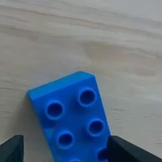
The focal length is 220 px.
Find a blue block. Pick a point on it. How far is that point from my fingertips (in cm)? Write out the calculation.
Where the fingertips would meet: at (69, 146), depth ≈ 11.0 cm
Blue block: at (75, 135), depth ≈ 10.9 cm
Ahead = object depth - fingertip depth = 10.9 - 11.0 = -0.1 cm
Right of the fingertips ≈ 0.3 cm
Down from the fingertips ≈ -0.6 cm
Straight-line distance = sqrt(ahead^2 + right^2 + down^2) = sqrt((-0.1)^2 + 0.3^2 + (-0.6)^2) = 0.7 cm
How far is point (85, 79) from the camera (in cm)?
10.5
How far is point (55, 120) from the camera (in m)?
0.106
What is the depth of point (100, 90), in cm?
12.8
